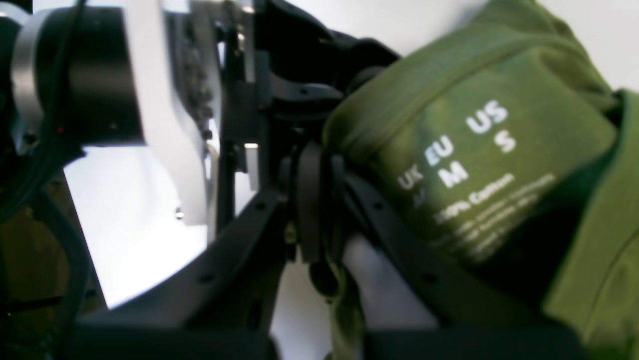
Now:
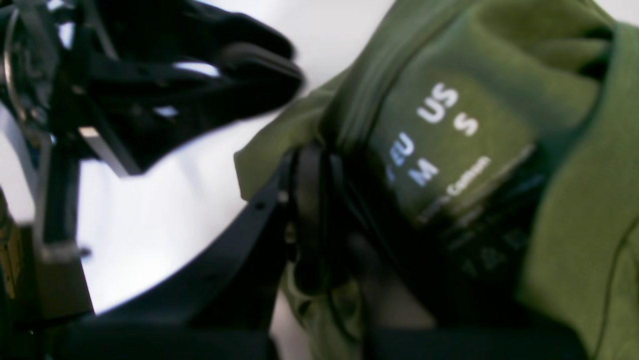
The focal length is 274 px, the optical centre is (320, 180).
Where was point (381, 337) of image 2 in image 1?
on the gripper
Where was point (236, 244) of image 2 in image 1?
on the gripper
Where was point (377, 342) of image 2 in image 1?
on the gripper
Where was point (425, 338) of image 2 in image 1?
on the gripper
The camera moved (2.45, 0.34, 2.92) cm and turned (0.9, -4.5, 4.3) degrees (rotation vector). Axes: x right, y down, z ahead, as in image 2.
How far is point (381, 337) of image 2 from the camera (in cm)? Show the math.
Match in image 1: it moves with the camera, so can't triangulate
Estimated depth ≈ 3.8 cm
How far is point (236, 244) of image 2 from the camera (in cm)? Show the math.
Match in image 1: it moves with the camera, so can't triangulate
Estimated depth ≈ 6.7 cm
